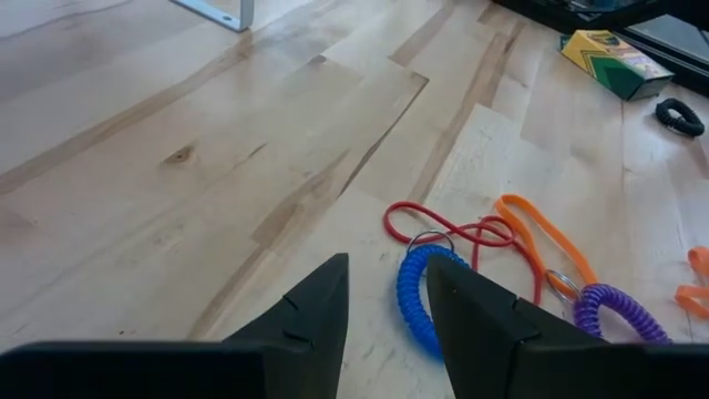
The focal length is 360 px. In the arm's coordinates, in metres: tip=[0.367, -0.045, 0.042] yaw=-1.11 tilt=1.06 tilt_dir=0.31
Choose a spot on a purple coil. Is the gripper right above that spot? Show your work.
Purple coil: pixel (599, 294)
Spot straight below the gripper: (345, 334)
Error right in the image ≈ 0.131 m
Error up in the image ≈ 0.026 m
Image right, in the arm's axes = (cos(yaw), sin(yaw)) = (cos(-1.11), sin(-1.11)) = (0.445, -0.896)
Image up, in the arm's axes = (-sin(yaw), cos(yaw)) = (0.896, 0.445)
Move = error right · image right + error up · image up = 0.131 · (0.445, -0.896) + 0.026 · (0.896, 0.445) = (0.082, -0.106) m
Target = tip + move = (0.367, -0.045) + (0.082, -0.106) = (0.449, -0.151) m
Length of the move = √(0.082² + (-0.106)²) = 0.134 m
Lined up (within 0.02 m)? 0.134 ≥ 0.02, so no
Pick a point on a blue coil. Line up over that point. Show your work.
Blue coil: pixel (419, 321)
Spot straight below the gripper: (345, 334)
Error right in the image ≈ 0.030 m
Error up in the image ≈ 0.005 m
Image right, in the arm's axes = (cos(yaw), sin(yaw)) = (cos(-1.11), sin(-1.11)) = (0.445, -0.896)
Image up, in the arm's axes = (-sin(yaw), cos(yaw)) = (0.896, 0.445)
Move = error right · image right + error up · image up = 0.030 · (0.445, -0.896) + 0.005 · (0.896, 0.445) = (0.018, -0.025) m
Target = tip + move = (0.367, -0.045) + (0.018, -0.025) = (0.385, -0.070) m
Length of the move = √(0.018² + (-0.025)²) = 0.031 m
Lined up before the move (within 0.02 m)? 0.031 ≥ 0.02, so no
